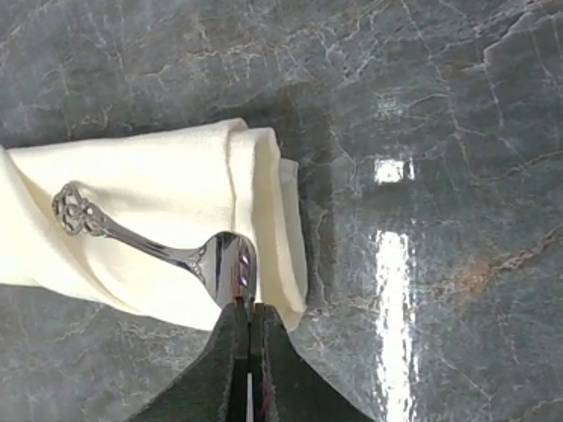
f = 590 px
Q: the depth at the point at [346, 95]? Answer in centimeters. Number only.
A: 22
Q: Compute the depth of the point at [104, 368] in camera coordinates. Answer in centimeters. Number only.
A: 34
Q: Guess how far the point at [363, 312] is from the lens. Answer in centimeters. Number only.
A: 24
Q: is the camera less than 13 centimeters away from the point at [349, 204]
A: No
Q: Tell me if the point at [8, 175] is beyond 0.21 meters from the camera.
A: Yes
